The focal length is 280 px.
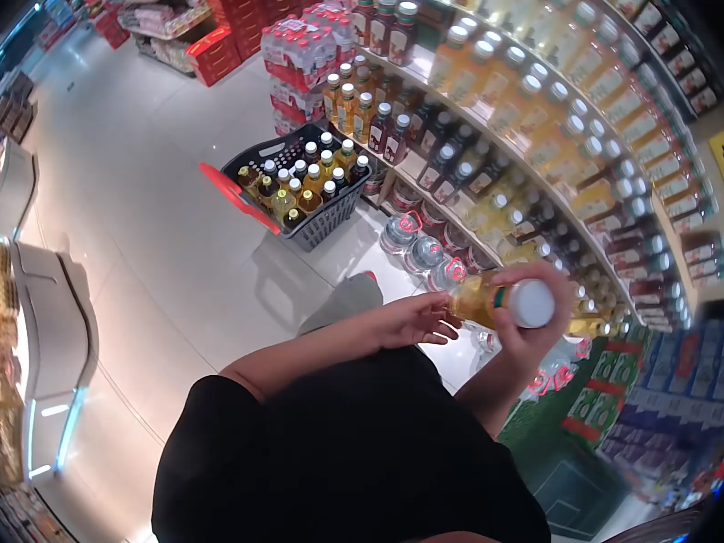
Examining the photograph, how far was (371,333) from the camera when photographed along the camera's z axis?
35.3 centimetres

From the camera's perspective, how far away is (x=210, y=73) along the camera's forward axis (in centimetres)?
146.4

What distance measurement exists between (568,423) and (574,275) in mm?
1548

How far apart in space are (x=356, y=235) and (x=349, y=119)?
0.683 m

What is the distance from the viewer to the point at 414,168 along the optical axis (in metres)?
1.018

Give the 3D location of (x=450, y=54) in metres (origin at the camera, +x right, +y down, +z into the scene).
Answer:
(0.217, -0.511, 0.486)

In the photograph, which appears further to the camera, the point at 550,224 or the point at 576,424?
the point at 576,424

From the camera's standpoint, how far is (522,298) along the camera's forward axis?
0.190m

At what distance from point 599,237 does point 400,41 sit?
75.4 centimetres

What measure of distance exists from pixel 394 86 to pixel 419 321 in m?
0.855

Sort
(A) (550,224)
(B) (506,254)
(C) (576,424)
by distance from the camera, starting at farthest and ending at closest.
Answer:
(C) (576,424)
(B) (506,254)
(A) (550,224)

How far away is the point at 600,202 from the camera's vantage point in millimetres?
476

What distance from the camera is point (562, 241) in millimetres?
783

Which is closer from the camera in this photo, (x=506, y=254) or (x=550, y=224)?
(x=550, y=224)

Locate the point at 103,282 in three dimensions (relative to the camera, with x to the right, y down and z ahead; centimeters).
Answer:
(-157.5, 6.1, 115.3)

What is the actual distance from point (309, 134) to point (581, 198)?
41.00 inches

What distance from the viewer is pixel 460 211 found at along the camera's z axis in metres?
1.003

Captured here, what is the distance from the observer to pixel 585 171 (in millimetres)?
511

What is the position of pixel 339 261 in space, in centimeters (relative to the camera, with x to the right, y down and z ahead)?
(-11.7, -5.0, 143.6)

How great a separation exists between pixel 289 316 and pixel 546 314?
4.264 feet

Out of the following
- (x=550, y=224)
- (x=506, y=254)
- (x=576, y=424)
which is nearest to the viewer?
(x=550, y=224)

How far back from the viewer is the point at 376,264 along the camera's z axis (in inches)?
58.62
